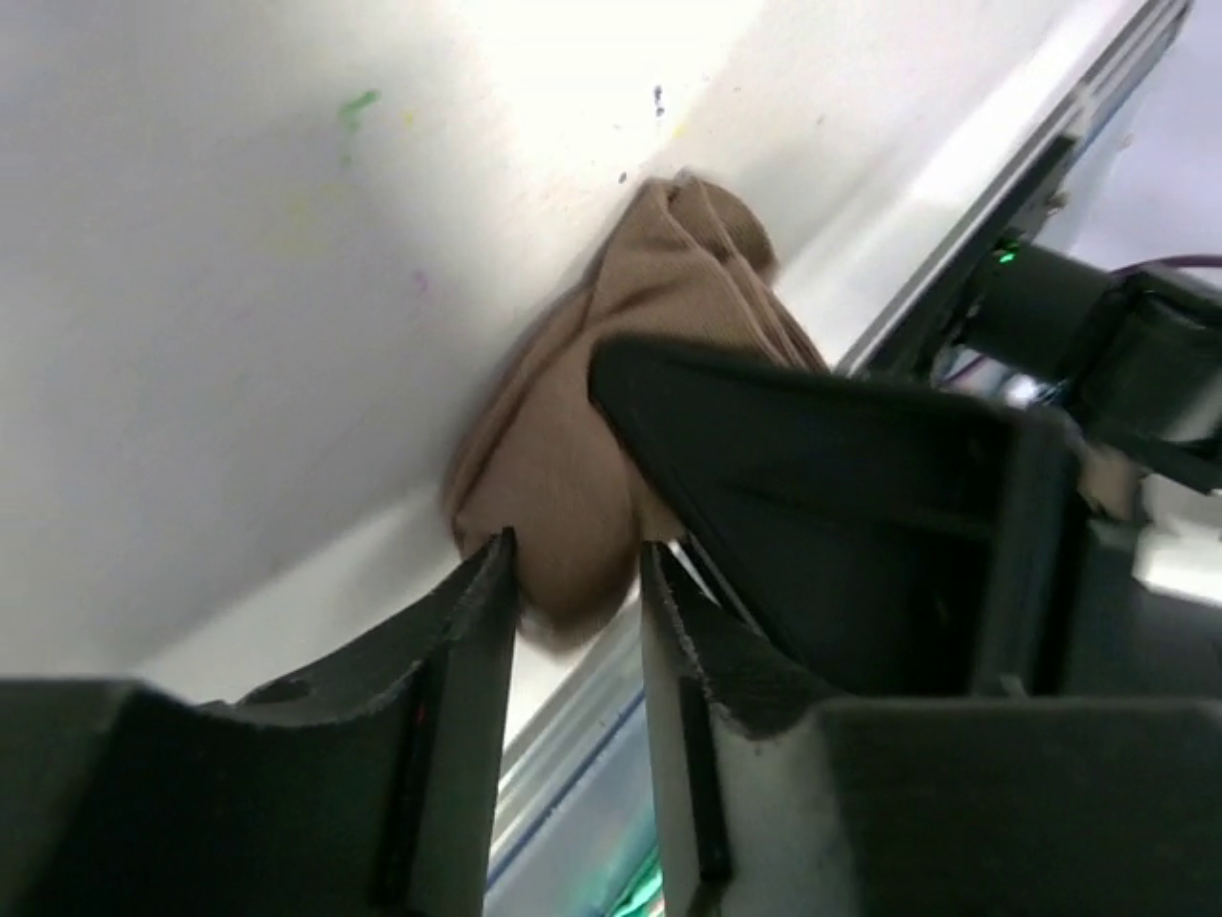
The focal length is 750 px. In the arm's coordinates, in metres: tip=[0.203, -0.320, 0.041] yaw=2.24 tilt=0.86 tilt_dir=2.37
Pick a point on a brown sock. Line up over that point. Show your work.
Brown sock: pixel (684, 266)
Spot straight below the gripper: (578, 552)
Offset right in the picture ≈ 0.047 m
Offset up in the picture ≈ 0.039 m
Picture right, in the arm's axes = (cos(yaw), sin(yaw)) = (cos(2.24), sin(2.24)) = (-0.620, 0.784)
Picture up, in the arm's axes = (-sin(yaw), cos(yaw)) = (-0.784, -0.620)
Move = offset right × picture right + offset up × picture up = 0.047 × (-0.620, 0.784) + 0.039 × (-0.784, -0.620) = (-0.060, 0.013) m
New position = tip + move = (0.203, -0.320) + (-0.060, 0.013) = (0.143, -0.307) m
Distance to move = √((-0.060)² + 0.013²) = 0.061 m
Already lined up (within 0.02 m)? 0.061 ≥ 0.02, so no
